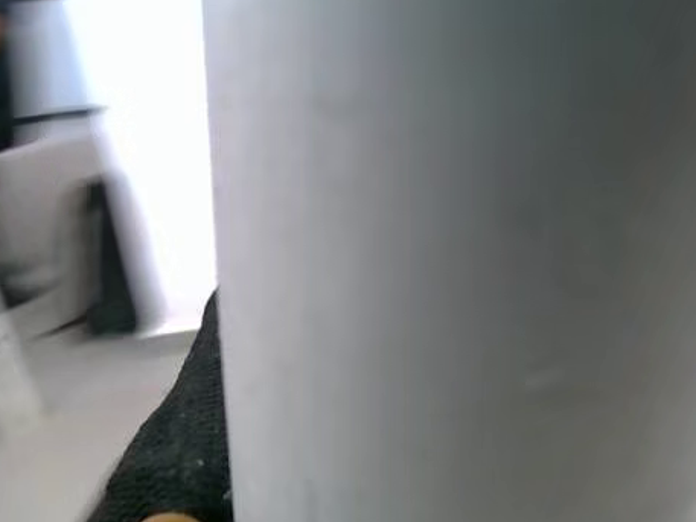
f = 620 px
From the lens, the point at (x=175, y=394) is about 7.0 centimetres away.
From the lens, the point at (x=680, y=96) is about 4.2 centimetres away.
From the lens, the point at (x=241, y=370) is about 6.1 centimetres away.
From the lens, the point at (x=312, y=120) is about 4.7 centimetres away.
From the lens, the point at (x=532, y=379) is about 5.2 centimetres away.
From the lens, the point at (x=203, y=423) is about 6.8 centimetres away.
